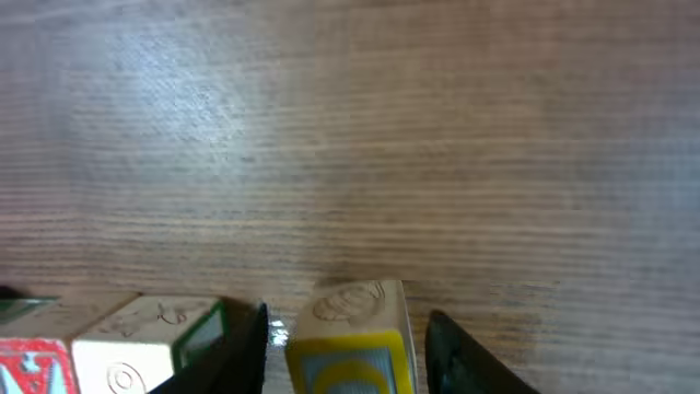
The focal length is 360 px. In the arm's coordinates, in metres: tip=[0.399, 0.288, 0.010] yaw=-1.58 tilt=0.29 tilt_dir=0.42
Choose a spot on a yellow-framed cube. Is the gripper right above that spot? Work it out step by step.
Yellow-framed cube: pixel (350, 339)
Where the gripper would land: (346, 326)
Gap right in the picture ~ 0.004 m
Gap up in the picture ~ 0.008 m, ignoring height (the point only appears below the landing spot because of the viewpoint)
Picture right, in the arm's axes = (cos(yaw), sin(yaw)) = (cos(-1.58), sin(-1.58)) = (-0.009, -1.000)
Picture up, in the arm's axes = (-sin(yaw), cos(yaw)) = (1.000, -0.009)
Move = gap right * picture right + gap up * picture up = 0.004 * (-0.009, -1.000) + 0.008 * (1.000, -0.009) = (0.008, -0.004) m
Target = tip + move = (0.399, 0.288) + (0.008, -0.004) = (0.407, 0.284) m
Length of the move = sqrt(0.008**2 + (-0.004)**2) = 0.009 m
Lined up (within 0.02 m)? 0.009 < 0.02, so yes
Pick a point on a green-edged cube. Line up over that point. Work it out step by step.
Green-edged cube: pixel (153, 339)
Where the gripper would land: (346, 326)
Gap right in the picture ~ -0.050 m
Gap up in the picture ~ -0.002 m
Picture right, in the arm's axes = (cos(yaw), sin(yaw)) = (cos(-1.58), sin(-1.58)) = (-0.009, -1.000)
Picture up, in the arm's axes = (-sin(yaw), cos(yaw)) = (1.000, -0.009)
Move = gap right * picture right + gap up * picture up = -0.050 * (-0.009, -1.000) + (-0.002) * (1.000, -0.009) = (-0.002, 0.050) m
Target = tip + move = (0.399, 0.288) + (-0.002, 0.050) = (0.397, 0.338) m
Length of the move = sqrt((-0.002)**2 + 0.050**2) = 0.050 m
Lined up before moving (within 0.02 m)? 0.050 >= 0.02, so no
